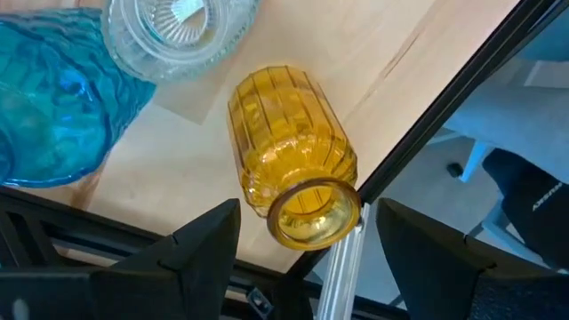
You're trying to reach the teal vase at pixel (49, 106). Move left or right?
left
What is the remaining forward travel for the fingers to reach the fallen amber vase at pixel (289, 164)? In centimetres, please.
1.0 cm
